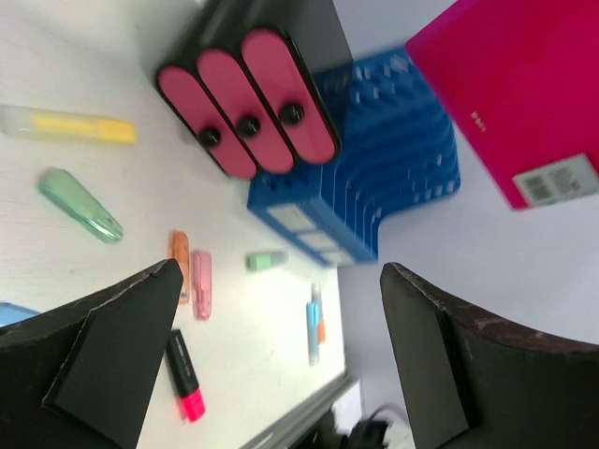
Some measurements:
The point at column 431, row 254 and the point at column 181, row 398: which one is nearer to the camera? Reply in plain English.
In the comparison between the point at column 431, row 254 and the point at column 181, row 398, the closer to the camera is the point at column 181, row 398.
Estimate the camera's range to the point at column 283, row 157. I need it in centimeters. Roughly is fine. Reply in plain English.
In this image, the depth of the point at column 283, row 157 is roughly 49 cm.
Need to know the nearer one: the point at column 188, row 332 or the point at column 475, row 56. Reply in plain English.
Of the point at column 188, row 332 and the point at column 475, row 56, nearest the camera position is the point at column 475, row 56.
